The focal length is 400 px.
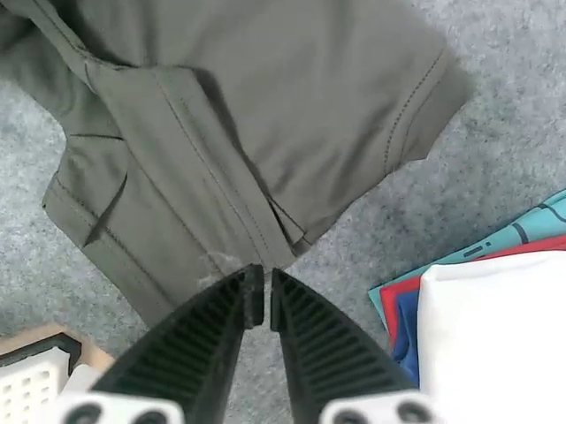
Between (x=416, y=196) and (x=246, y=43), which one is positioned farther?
(x=416, y=196)

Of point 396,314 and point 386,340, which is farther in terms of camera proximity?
point 386,340

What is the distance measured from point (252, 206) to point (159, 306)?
8.0 centimetres

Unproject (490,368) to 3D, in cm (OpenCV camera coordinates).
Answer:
(9.7, 7.6, 19.5)

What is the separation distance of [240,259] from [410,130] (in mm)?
123

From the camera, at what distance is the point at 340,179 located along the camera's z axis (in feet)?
0.753

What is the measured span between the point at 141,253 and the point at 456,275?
0.548ft

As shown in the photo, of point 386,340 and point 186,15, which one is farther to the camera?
point 386,340

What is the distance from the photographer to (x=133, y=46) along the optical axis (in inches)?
7.72

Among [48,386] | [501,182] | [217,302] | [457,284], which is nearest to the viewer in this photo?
[217,302]

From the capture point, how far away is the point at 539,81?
0.761ft

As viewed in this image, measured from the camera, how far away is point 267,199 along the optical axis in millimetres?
226

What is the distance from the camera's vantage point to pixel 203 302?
111mm

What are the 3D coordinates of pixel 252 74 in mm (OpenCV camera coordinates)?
(-20, -72, 207)

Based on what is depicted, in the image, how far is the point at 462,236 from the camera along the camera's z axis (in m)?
0.251

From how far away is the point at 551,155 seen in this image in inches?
9.66

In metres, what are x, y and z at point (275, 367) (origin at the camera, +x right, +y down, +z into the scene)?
(-0.011, 0.099, 0.256)

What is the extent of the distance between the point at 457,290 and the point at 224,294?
125mm

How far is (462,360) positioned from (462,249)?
81 millimetres

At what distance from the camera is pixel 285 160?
0.728 ft

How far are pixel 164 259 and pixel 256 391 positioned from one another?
0.107 m

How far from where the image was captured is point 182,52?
0.200 metres

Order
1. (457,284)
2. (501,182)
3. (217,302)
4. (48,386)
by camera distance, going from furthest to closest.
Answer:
(501,182) → (48,386) → (457,284) → (217,302)
